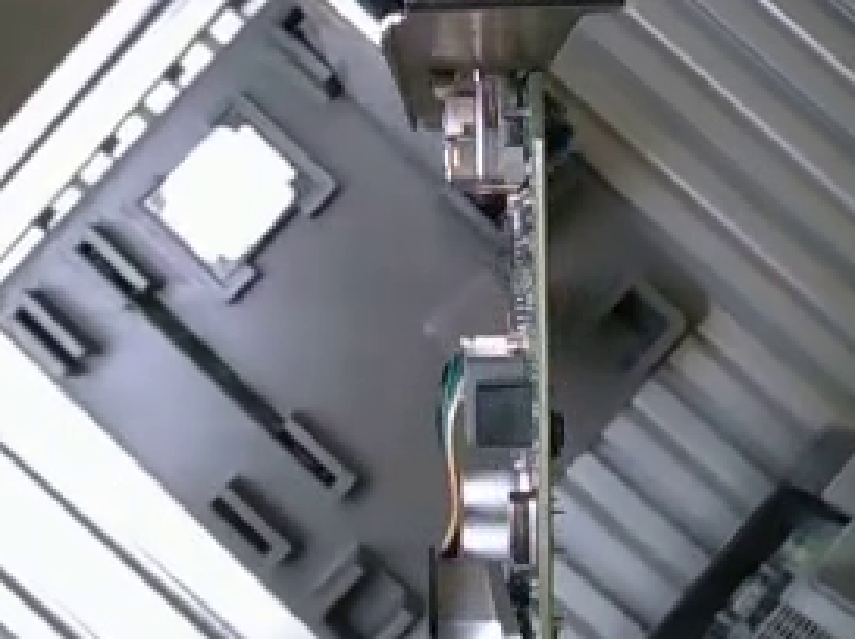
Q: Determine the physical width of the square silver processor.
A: Looks like 0.052 meters.
